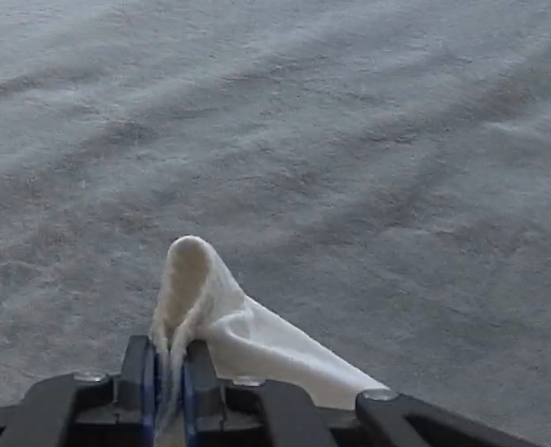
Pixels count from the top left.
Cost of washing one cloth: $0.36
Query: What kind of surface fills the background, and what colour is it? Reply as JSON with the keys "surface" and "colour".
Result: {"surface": "fabric", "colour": "grey"}
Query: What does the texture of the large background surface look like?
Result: Soft, with gentle wrinkles
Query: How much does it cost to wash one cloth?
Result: $0.36
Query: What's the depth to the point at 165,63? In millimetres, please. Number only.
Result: 341
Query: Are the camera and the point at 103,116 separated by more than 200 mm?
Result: Yes
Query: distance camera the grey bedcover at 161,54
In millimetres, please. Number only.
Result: 346
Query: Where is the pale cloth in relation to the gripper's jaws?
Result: The pale cloth is pinched between the gripper's two jaws.
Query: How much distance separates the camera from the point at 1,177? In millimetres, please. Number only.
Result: 282
